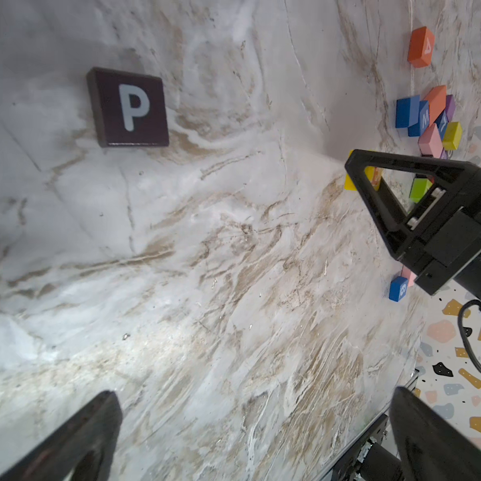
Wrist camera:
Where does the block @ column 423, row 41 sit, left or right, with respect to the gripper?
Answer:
Horizontally, the block @ column 423, row 41 is offset from the gripper to the right.
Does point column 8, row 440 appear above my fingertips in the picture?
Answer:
No.
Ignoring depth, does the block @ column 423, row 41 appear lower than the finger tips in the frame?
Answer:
No.
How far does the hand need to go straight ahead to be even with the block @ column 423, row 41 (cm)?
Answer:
Looking down the gripper's axis, the fingertips are behind the block @ column 423, row 41 by 30.0cm.
